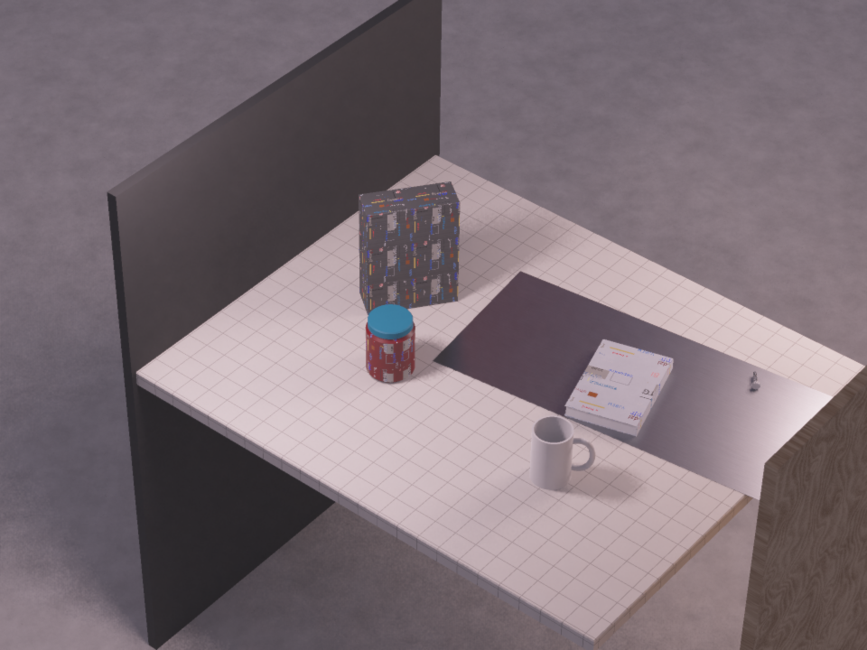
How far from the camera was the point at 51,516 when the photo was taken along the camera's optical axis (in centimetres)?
487.9

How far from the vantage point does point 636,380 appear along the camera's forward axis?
4148mm

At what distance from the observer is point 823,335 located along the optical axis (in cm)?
532.1

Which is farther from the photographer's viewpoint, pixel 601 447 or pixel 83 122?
pixel 83 122

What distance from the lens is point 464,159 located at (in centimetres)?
578.5

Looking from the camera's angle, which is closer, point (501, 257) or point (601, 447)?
point (601, 447)

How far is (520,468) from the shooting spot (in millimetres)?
4017

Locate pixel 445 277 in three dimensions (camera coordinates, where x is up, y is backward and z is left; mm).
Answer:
(81, -4293, -21)

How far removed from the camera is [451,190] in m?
4.219

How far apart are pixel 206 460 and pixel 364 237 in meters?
0.551

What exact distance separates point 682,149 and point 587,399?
5.982 feet

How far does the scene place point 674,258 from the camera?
551.4cm

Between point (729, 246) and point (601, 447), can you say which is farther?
point (729, 246)

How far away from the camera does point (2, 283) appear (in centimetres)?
542.2

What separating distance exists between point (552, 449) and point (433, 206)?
509 mm

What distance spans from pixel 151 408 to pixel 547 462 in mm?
740

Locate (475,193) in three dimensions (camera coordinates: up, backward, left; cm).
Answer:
(24.0, -457.1, -7.7)
